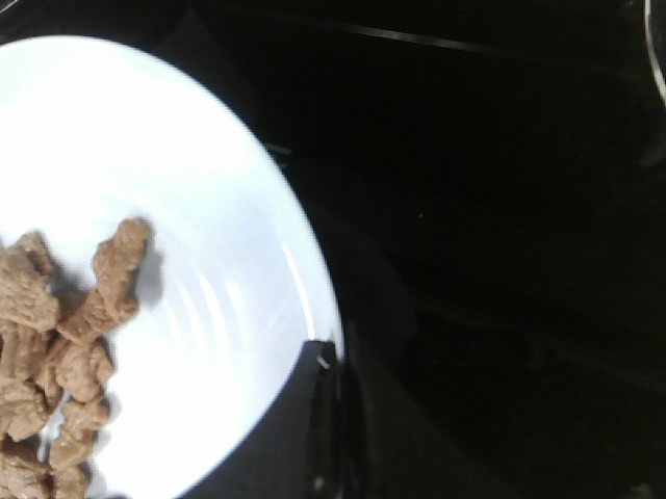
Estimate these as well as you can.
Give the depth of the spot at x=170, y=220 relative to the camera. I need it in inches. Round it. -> About 6 inches
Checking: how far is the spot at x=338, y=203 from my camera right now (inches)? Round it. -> About 7 inches
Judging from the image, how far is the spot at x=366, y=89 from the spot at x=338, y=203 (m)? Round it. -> About 0.04 metres
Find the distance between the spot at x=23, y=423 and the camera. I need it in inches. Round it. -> About 6 inches
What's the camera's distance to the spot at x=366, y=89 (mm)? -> About 193 millimetres
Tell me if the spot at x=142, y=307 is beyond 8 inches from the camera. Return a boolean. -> False
